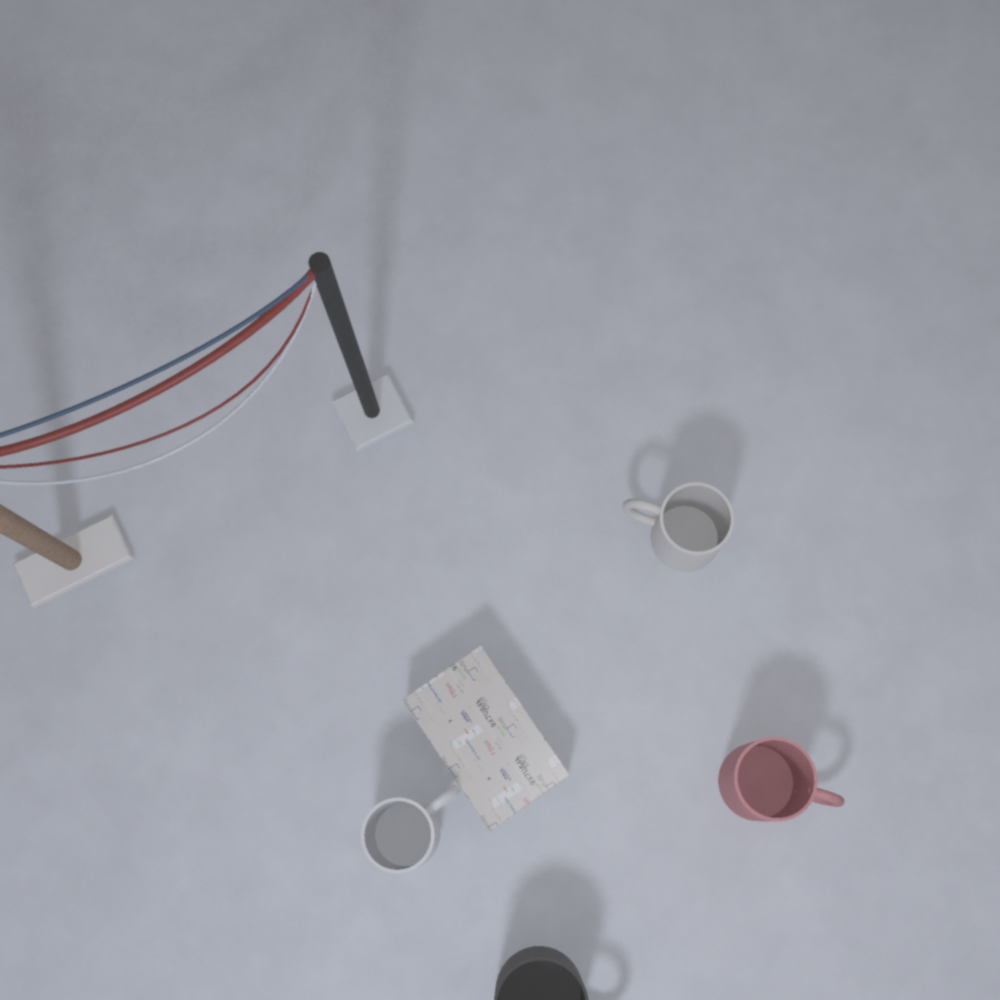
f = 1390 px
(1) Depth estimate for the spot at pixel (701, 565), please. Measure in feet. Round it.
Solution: 5 feet
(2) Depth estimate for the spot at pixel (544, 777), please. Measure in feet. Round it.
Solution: 4 feet
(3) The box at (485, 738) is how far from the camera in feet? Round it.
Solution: 4 feet
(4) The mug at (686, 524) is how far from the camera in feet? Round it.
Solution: 5 feet
